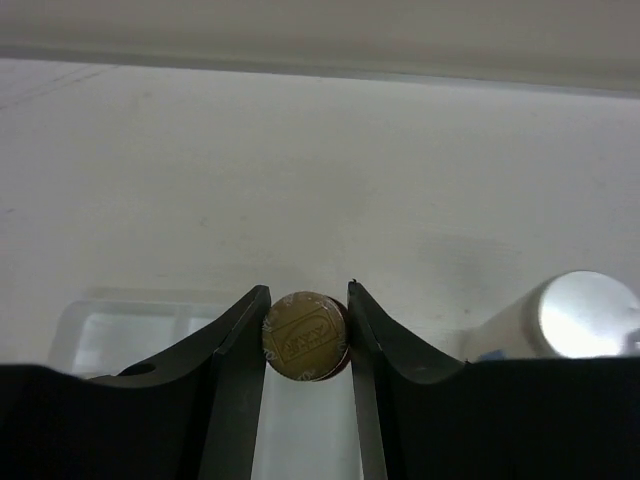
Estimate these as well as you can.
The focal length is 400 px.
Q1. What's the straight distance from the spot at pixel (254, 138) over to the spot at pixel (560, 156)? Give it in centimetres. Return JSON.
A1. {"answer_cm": 33.4}

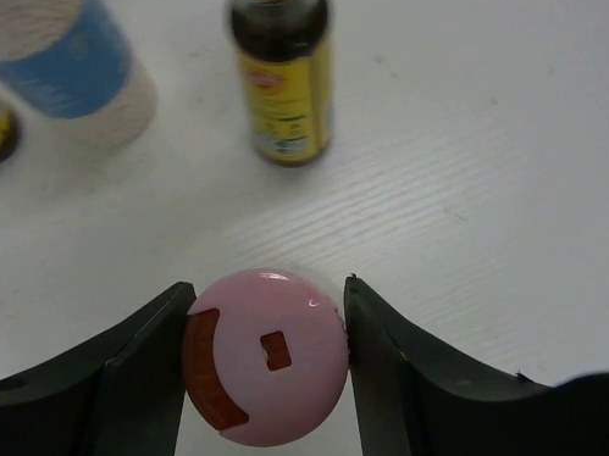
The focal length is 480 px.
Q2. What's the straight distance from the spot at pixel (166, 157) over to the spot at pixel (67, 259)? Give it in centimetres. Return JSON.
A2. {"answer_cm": 7.7}

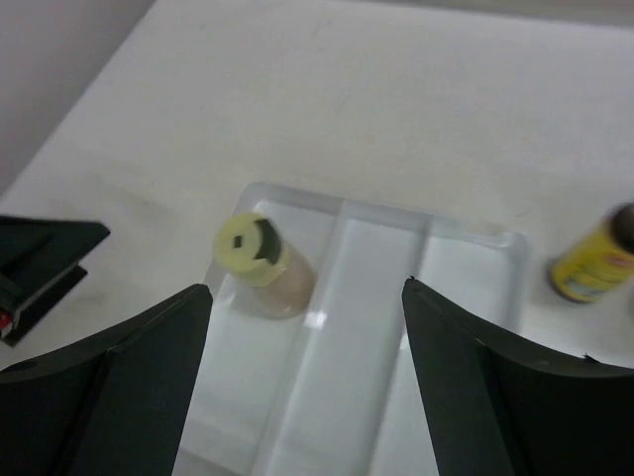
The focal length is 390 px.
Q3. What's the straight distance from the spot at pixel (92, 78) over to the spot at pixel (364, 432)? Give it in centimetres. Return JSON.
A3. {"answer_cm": 57.0}

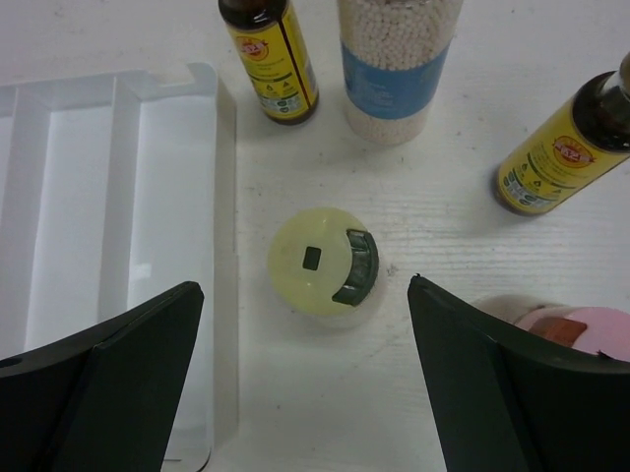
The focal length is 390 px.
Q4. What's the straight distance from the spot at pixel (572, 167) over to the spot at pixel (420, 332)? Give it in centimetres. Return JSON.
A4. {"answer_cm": 11.7}

